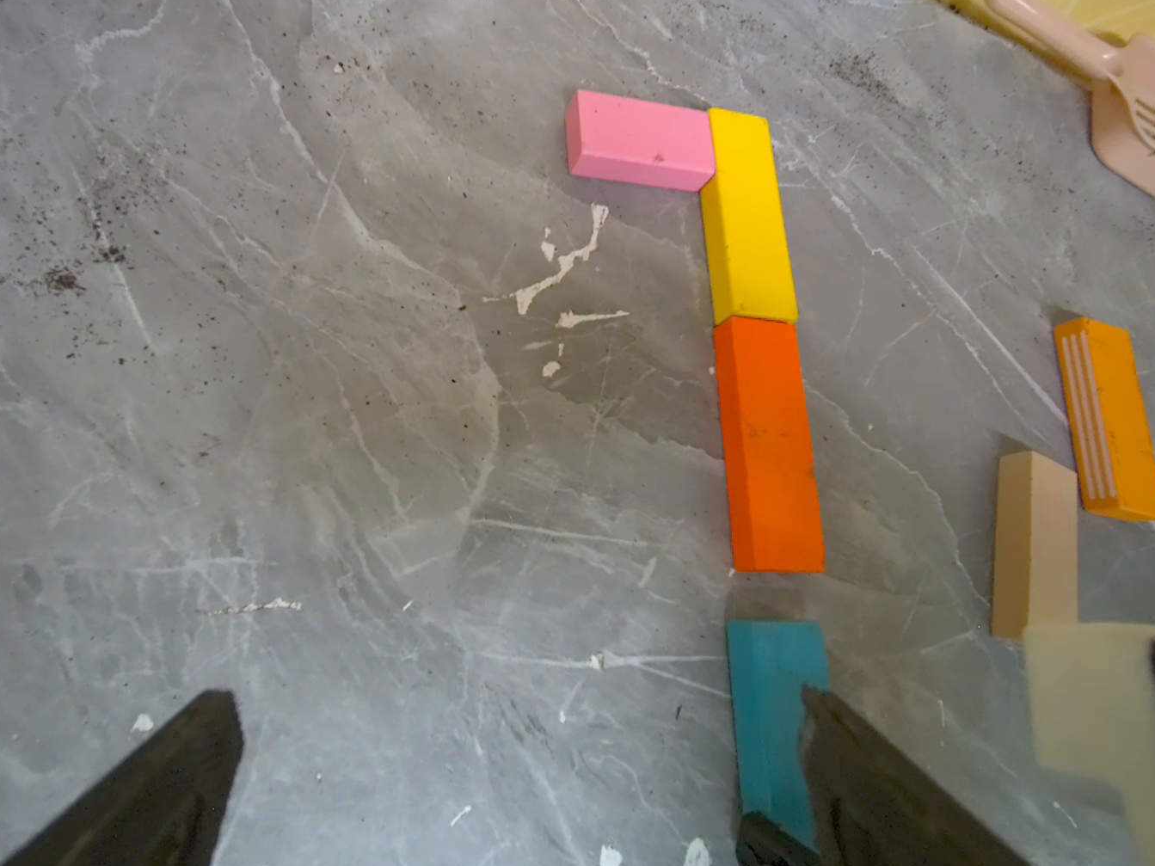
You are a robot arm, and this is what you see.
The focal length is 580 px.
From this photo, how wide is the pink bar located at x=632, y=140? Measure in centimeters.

Roughly 3.2cm

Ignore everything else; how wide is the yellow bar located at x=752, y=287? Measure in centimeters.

Roughly 3.3cm

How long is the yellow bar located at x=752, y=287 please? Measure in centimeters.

Roughly 8.9cm

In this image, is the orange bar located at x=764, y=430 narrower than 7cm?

Yes

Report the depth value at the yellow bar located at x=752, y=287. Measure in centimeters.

Roughly 23.0cm

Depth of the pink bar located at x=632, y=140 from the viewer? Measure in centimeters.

Roughly 23.3cm

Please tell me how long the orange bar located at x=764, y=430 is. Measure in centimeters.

Roughly 8.9cm

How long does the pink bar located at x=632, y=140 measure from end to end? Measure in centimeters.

Roughly 6.3cm

